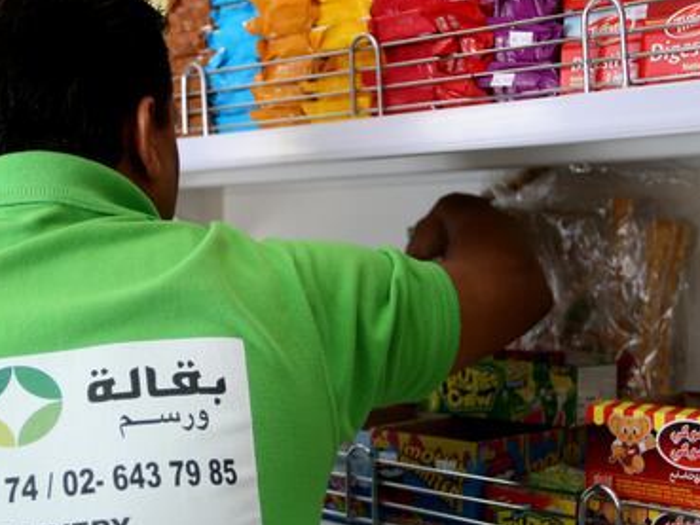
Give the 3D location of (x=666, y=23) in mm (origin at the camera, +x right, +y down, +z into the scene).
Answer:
(316, -240, 1154)

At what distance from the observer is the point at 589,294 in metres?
1.61

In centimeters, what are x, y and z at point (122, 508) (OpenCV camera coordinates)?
(-18, 19, 87)

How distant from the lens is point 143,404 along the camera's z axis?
882mm

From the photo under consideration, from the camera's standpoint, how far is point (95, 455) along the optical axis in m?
0.88

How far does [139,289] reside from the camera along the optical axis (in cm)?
91

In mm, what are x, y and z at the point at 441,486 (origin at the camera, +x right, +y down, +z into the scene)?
(108, 269, 1362)

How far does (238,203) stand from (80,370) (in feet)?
4.67

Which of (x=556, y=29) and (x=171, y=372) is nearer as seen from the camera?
(x=171, y=372)

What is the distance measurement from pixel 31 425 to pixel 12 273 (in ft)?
0.43

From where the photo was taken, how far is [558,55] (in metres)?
1.27

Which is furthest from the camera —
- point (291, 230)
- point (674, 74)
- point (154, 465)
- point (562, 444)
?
point (291, 230)

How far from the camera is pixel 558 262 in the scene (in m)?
1.64

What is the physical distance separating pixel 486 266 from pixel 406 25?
1.20 ft

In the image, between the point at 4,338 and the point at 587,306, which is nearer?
the point at 4,338

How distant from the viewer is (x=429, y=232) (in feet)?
4.70

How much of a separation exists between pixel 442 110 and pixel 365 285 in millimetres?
367

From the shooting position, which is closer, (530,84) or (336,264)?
(336,264)

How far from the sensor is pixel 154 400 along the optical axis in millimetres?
884

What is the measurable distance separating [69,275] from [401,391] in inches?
13.1

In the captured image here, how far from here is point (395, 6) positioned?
1413mm

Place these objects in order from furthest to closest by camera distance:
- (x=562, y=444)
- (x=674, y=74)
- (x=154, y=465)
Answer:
(x=562, y=444) > (x=674, y=74) > (x=154, y=465)

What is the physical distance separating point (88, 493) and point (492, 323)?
0.47m
